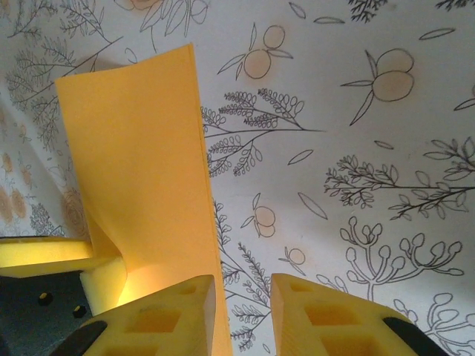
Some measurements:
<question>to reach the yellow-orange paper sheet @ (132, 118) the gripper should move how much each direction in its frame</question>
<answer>Left: 2.2in, up: 1.4in and forward: 3.2in.</answer>
